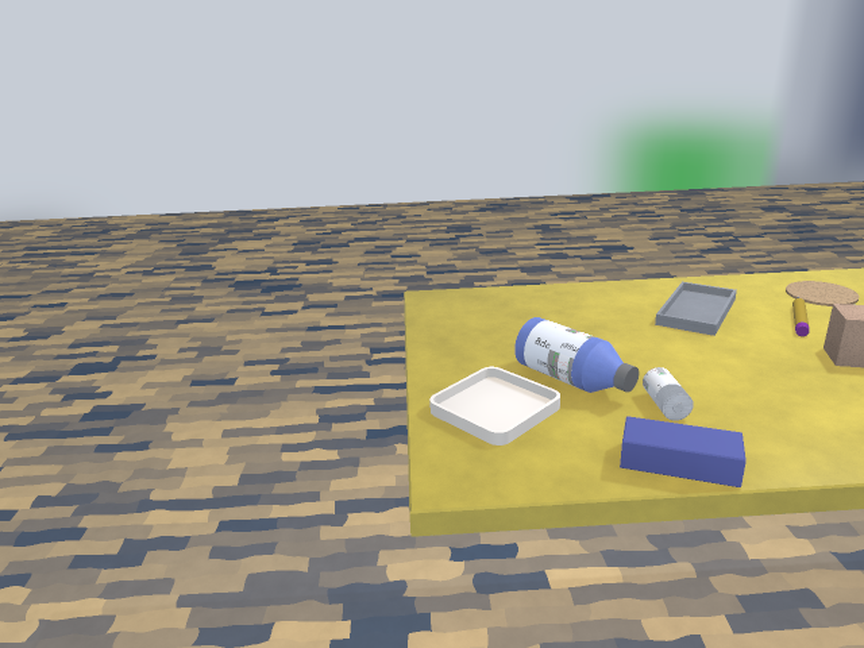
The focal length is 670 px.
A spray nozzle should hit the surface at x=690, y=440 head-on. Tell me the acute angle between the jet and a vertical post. About 0°.
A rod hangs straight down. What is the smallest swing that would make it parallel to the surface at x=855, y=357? About 0°.
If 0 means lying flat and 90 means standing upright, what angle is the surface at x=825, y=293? About 0°.
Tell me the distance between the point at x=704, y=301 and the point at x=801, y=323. About 5.6 inches.
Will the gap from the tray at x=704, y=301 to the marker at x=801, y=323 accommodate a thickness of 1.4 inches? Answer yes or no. Yes.
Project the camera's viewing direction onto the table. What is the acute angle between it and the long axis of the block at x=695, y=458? About 70°.
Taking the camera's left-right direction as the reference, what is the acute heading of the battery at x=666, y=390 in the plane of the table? About 86°.
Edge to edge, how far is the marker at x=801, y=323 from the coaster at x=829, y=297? About 0.4 inches.
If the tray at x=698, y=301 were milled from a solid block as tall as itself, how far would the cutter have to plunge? About 0.5 inches.
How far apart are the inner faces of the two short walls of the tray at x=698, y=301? About 5.5 inches.
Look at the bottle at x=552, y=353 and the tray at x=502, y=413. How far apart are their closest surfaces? About 0.9 inches.
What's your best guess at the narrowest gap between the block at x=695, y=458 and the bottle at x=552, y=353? About 2.6 inches.
